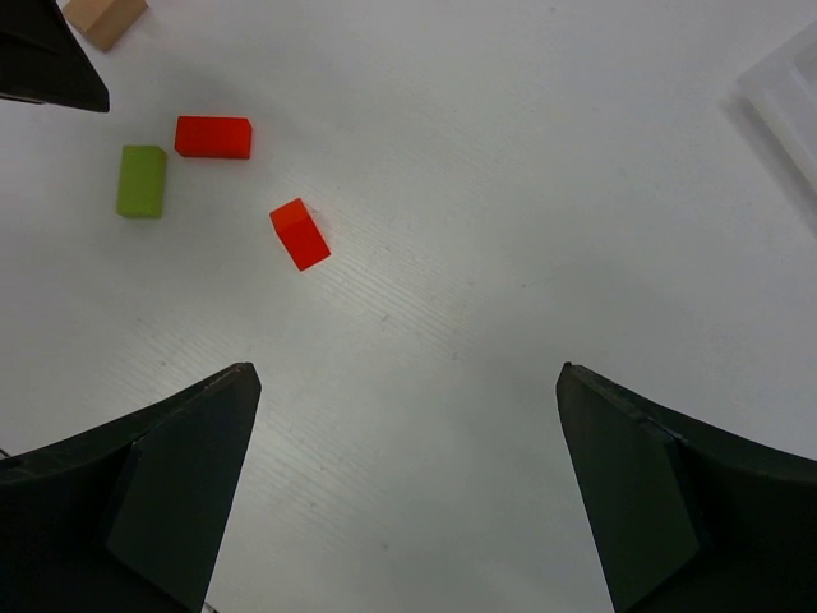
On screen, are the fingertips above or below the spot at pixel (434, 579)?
above
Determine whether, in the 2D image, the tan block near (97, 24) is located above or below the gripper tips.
above
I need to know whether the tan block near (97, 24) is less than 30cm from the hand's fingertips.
no
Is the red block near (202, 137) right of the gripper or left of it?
left
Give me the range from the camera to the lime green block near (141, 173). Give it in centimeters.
roughly 34.5cm
